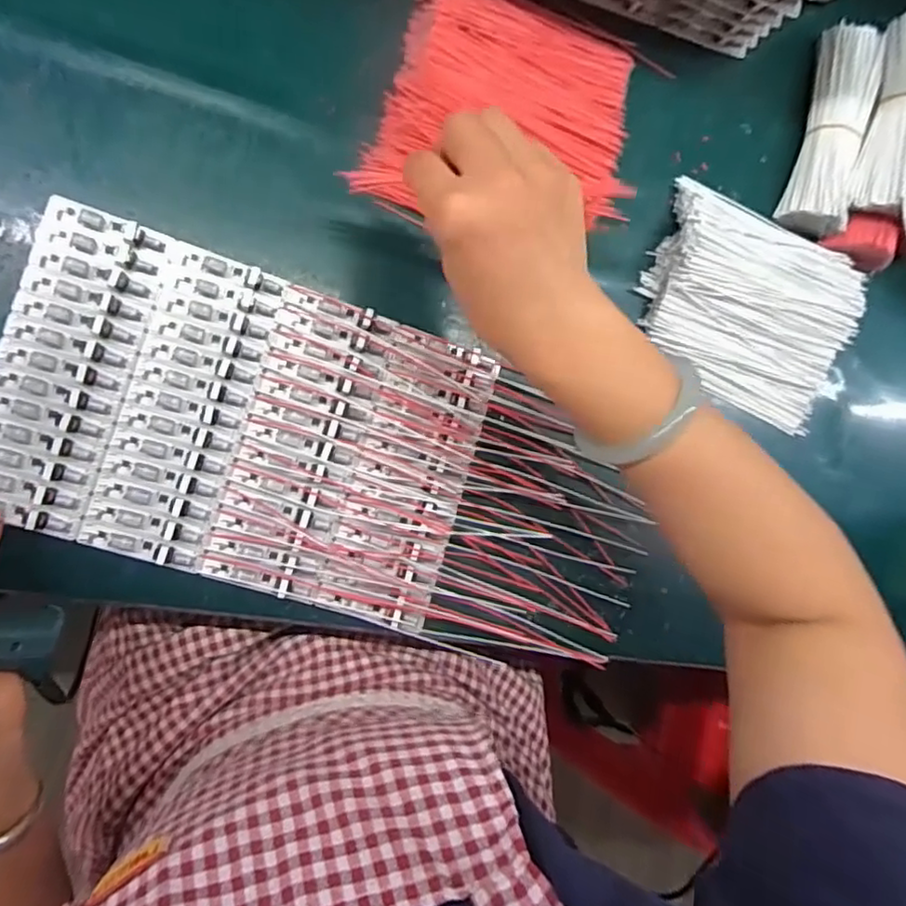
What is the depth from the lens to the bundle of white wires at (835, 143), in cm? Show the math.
Edge pixels: (859, 24), (804, 234)
Physical size parallel to the image plane ≈ 16.1 cm
Size in pixels = √((859 − 804)² + (234 − 24)²) = 217 px
Focal length ≈ 610 px
Distance = focal length × physical size ÷ size in pixels = 610 × 16.1 ÷ 217 = 45.3 cm
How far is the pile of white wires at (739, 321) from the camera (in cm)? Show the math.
Edge pixels: (651, 252), (845, 349)
Physical size parallel to the image plane ≈ 15.8 cm
Size in pixels = √((845 − 651)² + (349 − 252)²) = 217 px
Distance = focal length × physical size ÷ size in pixels = 610 × 15.8 ÷ 217 = 44.4 cm
